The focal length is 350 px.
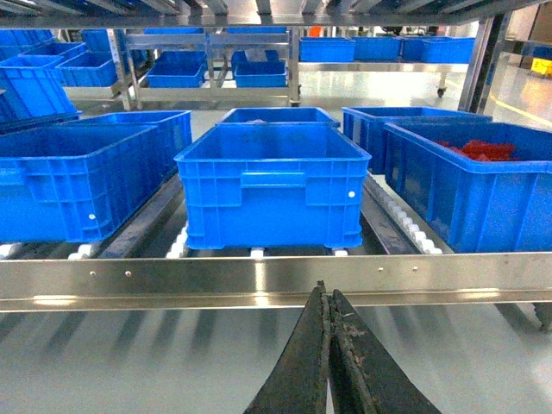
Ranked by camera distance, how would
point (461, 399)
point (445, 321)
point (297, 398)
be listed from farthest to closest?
point (445, 321), point (461, 399), point (297, 398)

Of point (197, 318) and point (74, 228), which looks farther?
point (197, 318)

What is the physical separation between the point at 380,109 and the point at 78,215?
44.98 inches

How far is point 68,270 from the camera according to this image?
21.42 inches

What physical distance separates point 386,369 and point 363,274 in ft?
1.678

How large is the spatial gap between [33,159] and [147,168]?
325 mm

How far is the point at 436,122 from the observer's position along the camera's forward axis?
0.970m

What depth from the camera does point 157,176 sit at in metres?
0.956

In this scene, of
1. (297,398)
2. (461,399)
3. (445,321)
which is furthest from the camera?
(445,321)

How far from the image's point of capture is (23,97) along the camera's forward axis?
3.572 feet

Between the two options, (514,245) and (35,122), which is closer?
(514,245)

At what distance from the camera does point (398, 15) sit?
3.789 ft

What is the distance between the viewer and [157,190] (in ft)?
3.144

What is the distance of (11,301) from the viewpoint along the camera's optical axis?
0.571 m

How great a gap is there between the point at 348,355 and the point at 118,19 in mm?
1411

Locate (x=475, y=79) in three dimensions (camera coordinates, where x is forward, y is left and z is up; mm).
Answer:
(1162, -651, 459)

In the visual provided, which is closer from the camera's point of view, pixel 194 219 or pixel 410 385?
pixel 410 385

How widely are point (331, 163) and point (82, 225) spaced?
45.5 cm

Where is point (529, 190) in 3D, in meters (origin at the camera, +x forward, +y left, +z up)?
(0.544, -0.389, 0.040)

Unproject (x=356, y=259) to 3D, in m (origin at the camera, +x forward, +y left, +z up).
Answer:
(0.553, -0.118, -0.070)

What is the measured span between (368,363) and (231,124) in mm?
918

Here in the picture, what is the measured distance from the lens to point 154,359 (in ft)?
2.680

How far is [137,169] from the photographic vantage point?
80.8cm
